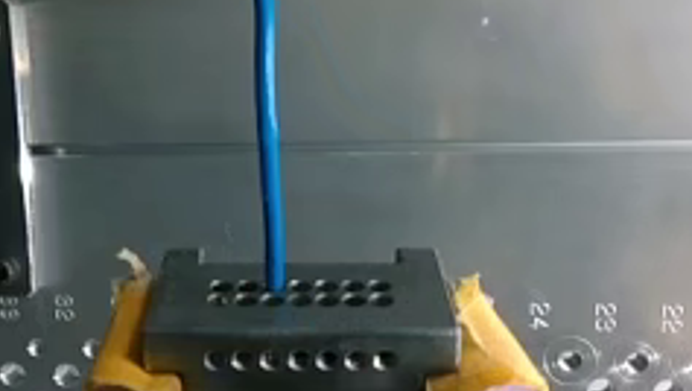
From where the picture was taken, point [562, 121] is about 27.6 cm away.
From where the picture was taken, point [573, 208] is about 28.1 cm away.
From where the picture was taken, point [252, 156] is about 28.4 cm away.
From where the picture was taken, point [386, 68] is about 27.6 cm away.
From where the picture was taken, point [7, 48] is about 27.9 cm away.
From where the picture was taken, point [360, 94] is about 27.8 cm away.
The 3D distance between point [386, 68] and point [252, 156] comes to 5.1 cm.
